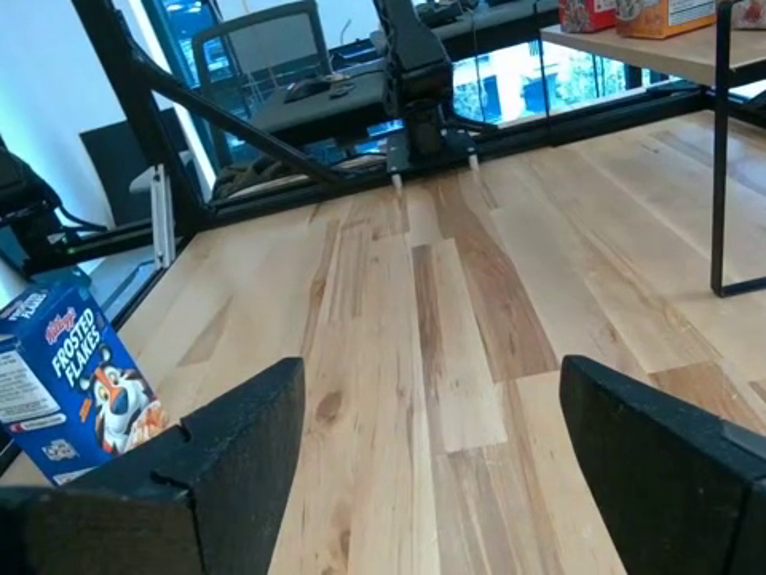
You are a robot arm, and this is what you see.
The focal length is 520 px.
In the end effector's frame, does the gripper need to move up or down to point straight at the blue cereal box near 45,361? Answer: The gripper should go down.
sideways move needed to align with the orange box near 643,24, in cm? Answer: For the orange box near 643,24: 19.0 cm right.
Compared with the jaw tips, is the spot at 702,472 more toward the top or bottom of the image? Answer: The spot at 702,472 is closer to the bottom edge than the jaw tips.
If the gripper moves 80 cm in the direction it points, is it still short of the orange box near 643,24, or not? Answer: No
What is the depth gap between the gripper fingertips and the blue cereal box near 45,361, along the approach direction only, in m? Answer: Around 0.154 m to go.
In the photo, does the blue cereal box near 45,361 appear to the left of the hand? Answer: Yes
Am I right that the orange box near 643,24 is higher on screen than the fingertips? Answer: Yes.
